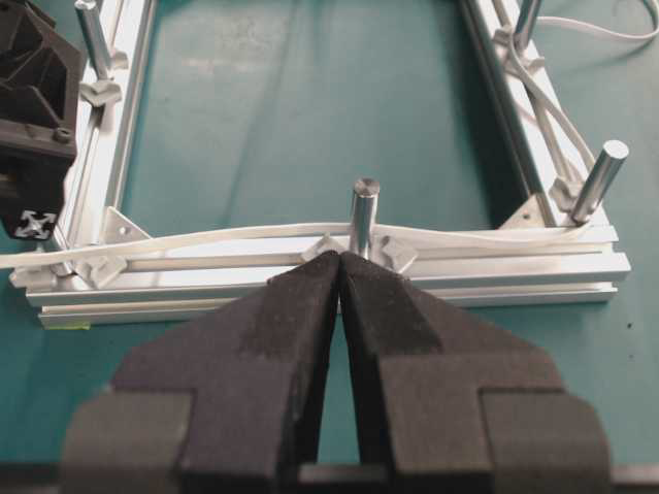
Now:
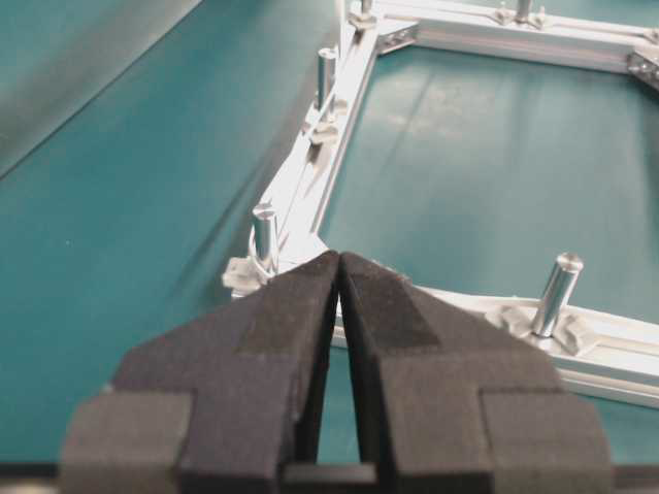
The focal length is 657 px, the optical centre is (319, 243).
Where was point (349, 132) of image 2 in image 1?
[137, 86]
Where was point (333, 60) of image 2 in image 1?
[93, 10]
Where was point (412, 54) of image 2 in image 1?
out of view
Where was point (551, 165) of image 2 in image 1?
[355, 82]
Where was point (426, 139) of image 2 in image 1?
[224, 78]
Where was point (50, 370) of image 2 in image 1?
out of view
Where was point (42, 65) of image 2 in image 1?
out of view
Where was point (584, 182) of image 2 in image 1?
[389, 93]
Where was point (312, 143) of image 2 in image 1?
[94, 106]
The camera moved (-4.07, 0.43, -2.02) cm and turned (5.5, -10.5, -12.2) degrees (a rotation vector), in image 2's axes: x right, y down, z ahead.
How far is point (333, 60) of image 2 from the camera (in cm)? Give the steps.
Match in image 1: (93, 10)
Lens distortion: small
Corrected for the turn = (93, 10) rotated by (-5.5, 10.5, 12.2) degrees = (268, 59)
Shift in x = 268 - 333 = -65 px
Pixels from centre = 268 - 319 = -51 px
Depth = (focal length * move right - pixels from centre * move ahead) / shift = (657 * (-4.07) - (-51) * (-2.02)) / (-65) = (-2673.99 - 103.02) / (-65) = -2777.01 / (-65) = 42.7 cm
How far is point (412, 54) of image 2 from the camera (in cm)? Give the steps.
Match in image 1: out of view, so can't triangulate
Estimated depth: about 58.2 cm
